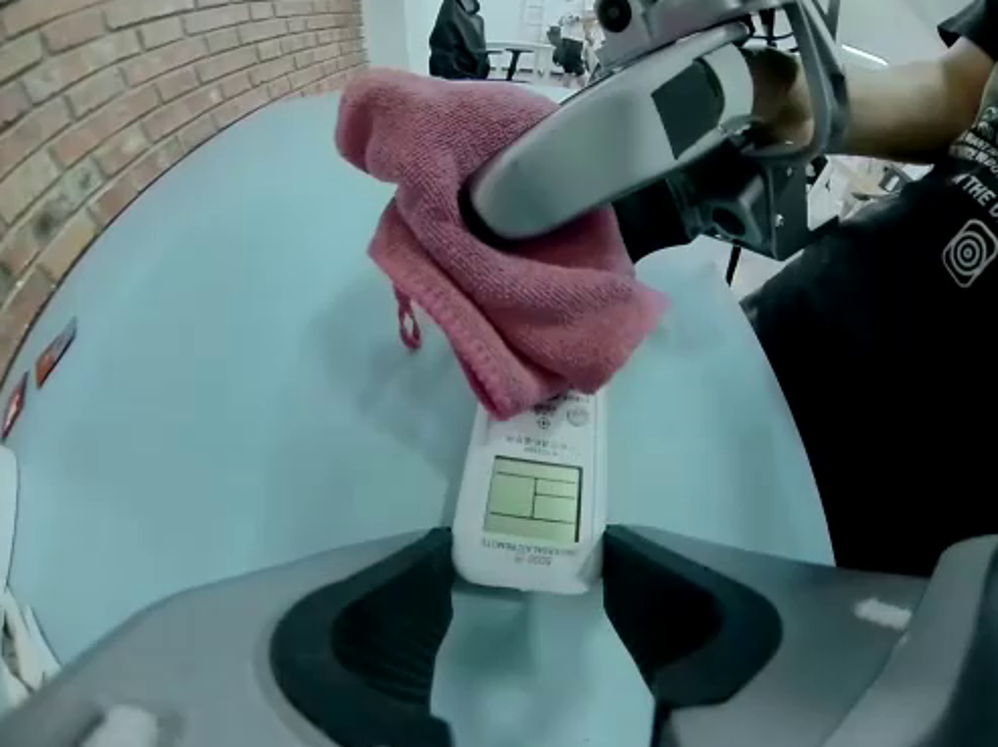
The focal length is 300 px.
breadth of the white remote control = 1.5 inches
